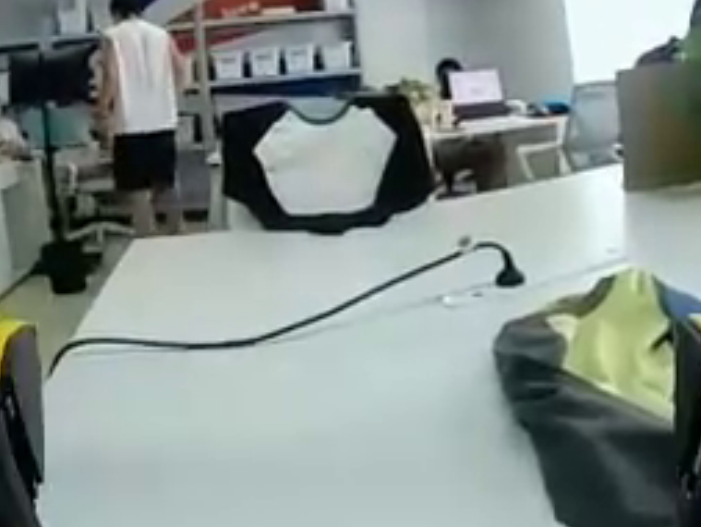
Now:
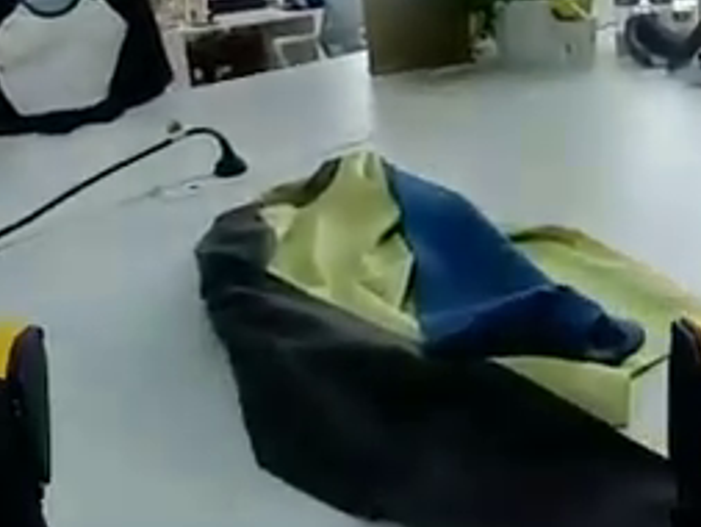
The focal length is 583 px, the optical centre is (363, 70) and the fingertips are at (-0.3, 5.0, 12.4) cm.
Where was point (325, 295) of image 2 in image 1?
[612, 389]
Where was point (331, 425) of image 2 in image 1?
[623, 489]
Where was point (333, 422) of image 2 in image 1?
[626, 487]
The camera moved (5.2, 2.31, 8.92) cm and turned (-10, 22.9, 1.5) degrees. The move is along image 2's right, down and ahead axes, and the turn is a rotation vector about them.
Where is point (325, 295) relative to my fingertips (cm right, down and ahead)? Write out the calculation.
Match in image 1: (612, 389)
Lens distortion: too large to triangulate
Depth ≈ 33.9 cm
Right of the camera ≈ -2.4 cm
Down from the camera ≈ 13.8 cm
From the fingertips = (right, down, depth) - fingertips = (-2.4, 13.8, 33.9) - (-0.3, 5.0, 12.4) = (-2.1, 8.8, 21.5) cm
Between the fingers? no
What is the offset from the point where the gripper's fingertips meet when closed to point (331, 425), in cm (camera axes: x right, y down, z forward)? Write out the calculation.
Match in image 1: (623, 489)
Lens distortion: too large to triangulate
Depth ≈ 22.7 cm
Right of the camera ≈ -1.5 cm
Down from the camera ≈ 16.0 cm
From the fingertips = (right, down, depth) - fingertips = (-1.5, 16.0, 22.7) - (-0.3, 5.0, 12.4) = (-1.2, 11.0, 10.3) cm
Between the fingers? no
